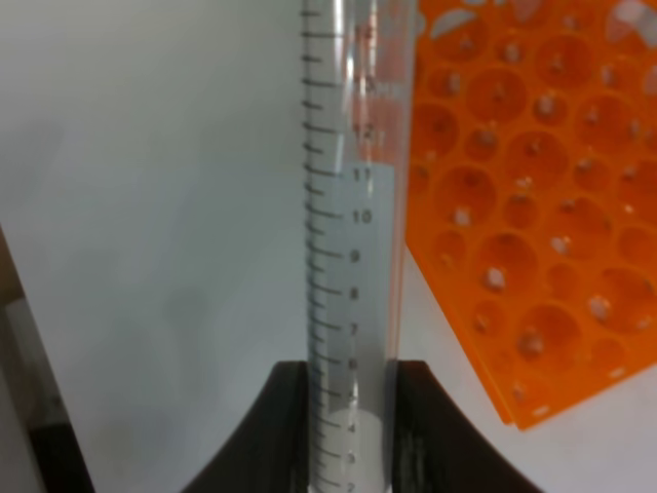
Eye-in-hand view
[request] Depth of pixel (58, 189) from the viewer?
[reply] 33.3 cm
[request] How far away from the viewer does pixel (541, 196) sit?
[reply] 27.4 cm
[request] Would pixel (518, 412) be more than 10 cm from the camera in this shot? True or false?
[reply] true
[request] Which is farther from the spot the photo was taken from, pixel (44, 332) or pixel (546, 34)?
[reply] pixel (44, 332)
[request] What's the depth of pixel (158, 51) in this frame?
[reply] 33.3 cm
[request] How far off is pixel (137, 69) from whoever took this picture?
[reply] 33.4 cm
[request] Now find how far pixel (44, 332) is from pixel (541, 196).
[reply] 25.4 cm
